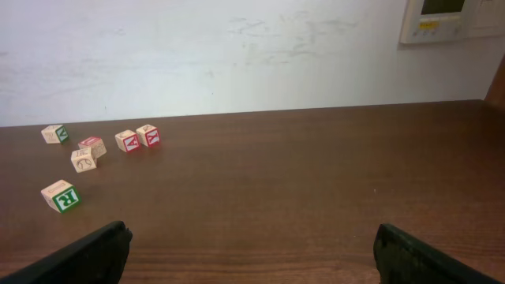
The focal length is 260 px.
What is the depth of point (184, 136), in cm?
53.8
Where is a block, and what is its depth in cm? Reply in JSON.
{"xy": [60, 194], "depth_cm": 34.7}
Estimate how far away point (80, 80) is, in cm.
58.6
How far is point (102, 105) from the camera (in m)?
0.618
